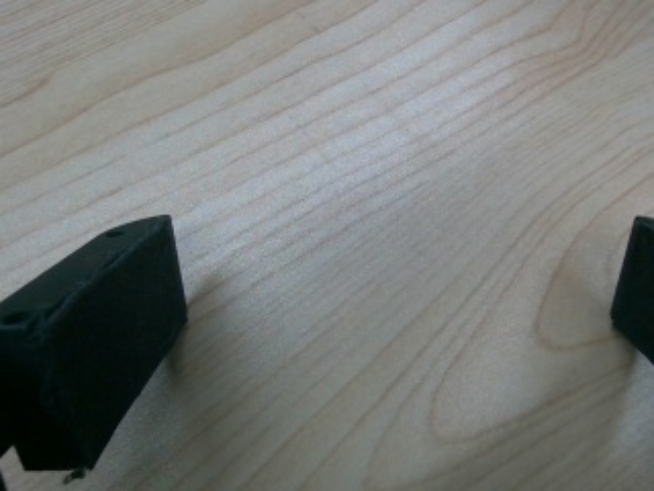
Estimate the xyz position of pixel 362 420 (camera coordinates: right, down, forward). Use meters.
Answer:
(0.007, 0.035, 0.089)

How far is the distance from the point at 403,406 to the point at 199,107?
9.0 cm

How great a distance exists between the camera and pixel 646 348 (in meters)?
0.074

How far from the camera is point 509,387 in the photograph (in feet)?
0.291

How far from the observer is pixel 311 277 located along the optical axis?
0.100m

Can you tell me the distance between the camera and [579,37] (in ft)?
0.397

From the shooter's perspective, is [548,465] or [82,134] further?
[82,134]

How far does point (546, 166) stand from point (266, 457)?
0.303 ft

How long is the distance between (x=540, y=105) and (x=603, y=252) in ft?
0.140

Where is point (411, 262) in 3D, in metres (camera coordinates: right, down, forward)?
(0.020, 0.004, 0.100)

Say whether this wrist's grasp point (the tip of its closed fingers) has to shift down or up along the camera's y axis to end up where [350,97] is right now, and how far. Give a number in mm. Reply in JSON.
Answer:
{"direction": "up", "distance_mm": 41}

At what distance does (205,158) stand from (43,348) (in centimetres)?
6.7

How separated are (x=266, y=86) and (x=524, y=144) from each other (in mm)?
69

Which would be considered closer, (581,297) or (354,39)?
(581,297)

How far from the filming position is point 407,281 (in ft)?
0.323

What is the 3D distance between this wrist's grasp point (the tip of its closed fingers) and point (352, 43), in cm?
6.2

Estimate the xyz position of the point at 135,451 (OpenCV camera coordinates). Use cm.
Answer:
(-3.7, 4.0, 9.0)

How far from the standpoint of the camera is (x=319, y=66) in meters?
0.122

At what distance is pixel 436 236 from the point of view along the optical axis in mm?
102

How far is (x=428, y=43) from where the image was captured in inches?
4.85

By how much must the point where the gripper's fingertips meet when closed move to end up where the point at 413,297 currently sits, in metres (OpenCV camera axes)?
(0.000, 0.009, -0.013)

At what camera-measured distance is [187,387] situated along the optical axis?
0.307 feet

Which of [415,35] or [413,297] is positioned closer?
[413,297]

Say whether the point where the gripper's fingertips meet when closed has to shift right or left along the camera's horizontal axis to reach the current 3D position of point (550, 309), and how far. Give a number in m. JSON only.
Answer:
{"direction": "right", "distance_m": 0.030}

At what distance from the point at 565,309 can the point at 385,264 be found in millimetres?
41
